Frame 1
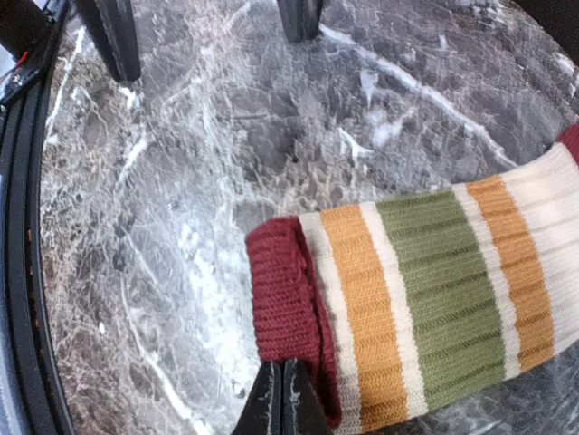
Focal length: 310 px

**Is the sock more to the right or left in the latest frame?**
right

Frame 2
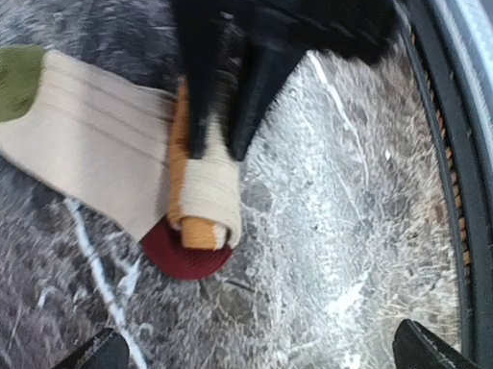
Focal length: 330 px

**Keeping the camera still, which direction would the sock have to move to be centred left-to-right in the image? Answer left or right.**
right

